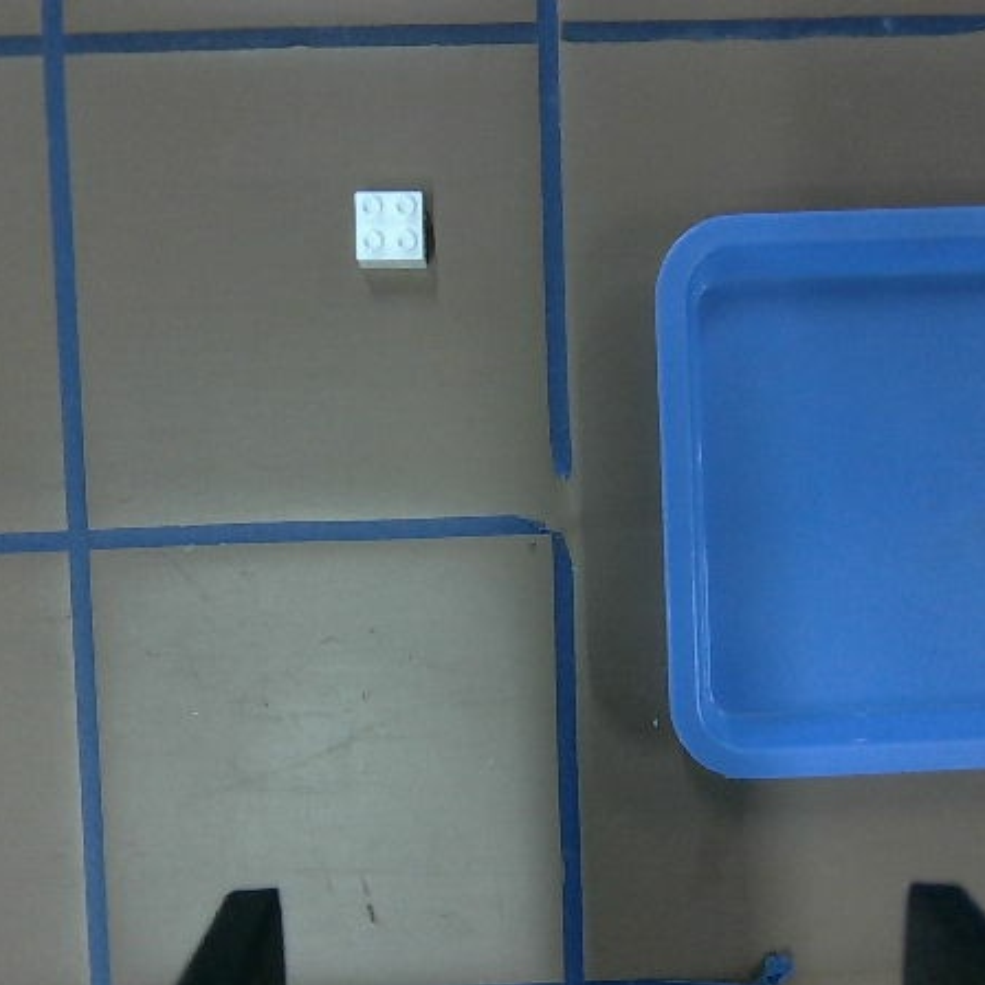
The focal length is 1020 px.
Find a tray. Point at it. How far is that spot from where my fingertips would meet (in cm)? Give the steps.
Where the fingertips would meet: at (599, 896), depth ≈ 16.0 cm
Tray: at (942, 416), depth ≈ 49.9 cm
Forward = object depth − fingertip depth = 49.9 − 16.0 = 33.9 cm
Right of the fingertips ≈ 19.3 cm
Down from the fingertips ≈ -11.2 cm
Straight-line distance = √(forward² + right² + down²) = √(33.9² + 19.3² + (-11.2)²) = 40.6 cm
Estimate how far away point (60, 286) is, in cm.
49.2
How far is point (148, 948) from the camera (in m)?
0.509
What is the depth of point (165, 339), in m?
0.494
